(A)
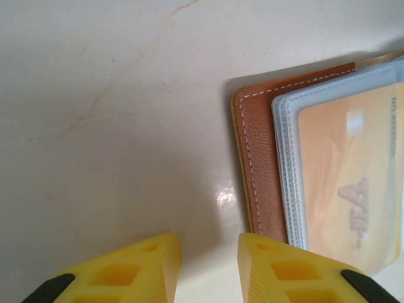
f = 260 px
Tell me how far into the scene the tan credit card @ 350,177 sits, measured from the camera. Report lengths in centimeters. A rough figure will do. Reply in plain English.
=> Relative to the camera, the tan credit card @ 350,177 sits at a depth of 11 centimetres.
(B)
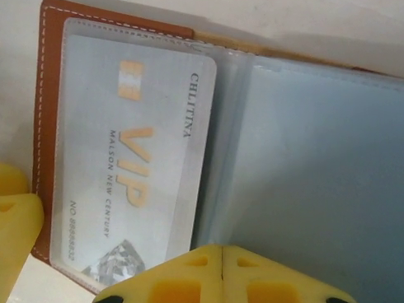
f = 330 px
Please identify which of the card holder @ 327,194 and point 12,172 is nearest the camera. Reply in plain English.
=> Of the card holder @ 327,194 and point 12,172, the one in front from the camera's view is the card holder @ 327,194.
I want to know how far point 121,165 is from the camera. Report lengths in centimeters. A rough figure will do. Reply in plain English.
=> Relative to the camera, point 121,165 sits at a depth of 11 centimetres.
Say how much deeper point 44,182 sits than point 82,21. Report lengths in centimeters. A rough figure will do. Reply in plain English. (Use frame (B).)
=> Along the optical axis, point 44,182 is offset behind point 82,21 by 2 centimetres.
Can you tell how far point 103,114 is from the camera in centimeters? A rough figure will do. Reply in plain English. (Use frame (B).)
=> Along the camera's viewing axis, point 103,114 is 11 centimetres out.
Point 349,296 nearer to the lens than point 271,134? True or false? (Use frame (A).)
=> True
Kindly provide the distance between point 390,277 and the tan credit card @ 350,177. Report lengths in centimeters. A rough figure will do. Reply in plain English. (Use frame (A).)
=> Between point 390,277 and the tan credit card @ 350,177, the distance is 9 centimetres.
